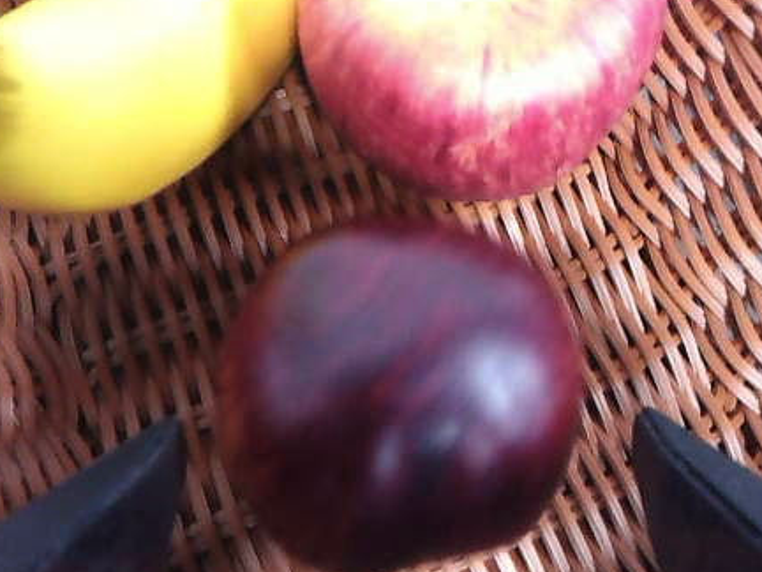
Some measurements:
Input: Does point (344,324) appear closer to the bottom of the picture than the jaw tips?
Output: No.
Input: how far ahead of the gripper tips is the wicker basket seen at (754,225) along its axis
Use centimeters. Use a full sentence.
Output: The approach depth from the fingertips to the wicker basket seen at (754,225) is about 5.0 centimeters.
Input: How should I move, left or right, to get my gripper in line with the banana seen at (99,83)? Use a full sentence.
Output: Measured against the claw, the banana seen at (99,83) lies left.
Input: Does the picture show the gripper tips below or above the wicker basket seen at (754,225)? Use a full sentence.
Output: In the picture, the gripper tips are below the wicker basket seen at (754,225).
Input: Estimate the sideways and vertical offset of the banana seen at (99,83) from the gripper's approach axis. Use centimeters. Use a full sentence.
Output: The in-plane displacement from the gripper axis to the banana seen at (99,83) amounts to 5.0 centimeters left and 5.0 centimeters up.
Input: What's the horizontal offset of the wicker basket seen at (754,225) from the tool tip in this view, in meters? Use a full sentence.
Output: Measured sideways from the fingers, the position of the wicker basket seen at (754,225) is 0.069 meters right.
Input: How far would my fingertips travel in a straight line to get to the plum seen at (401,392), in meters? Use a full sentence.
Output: Measured from the fingertips, the plum seen at (401,392) is 0.015 meters away.
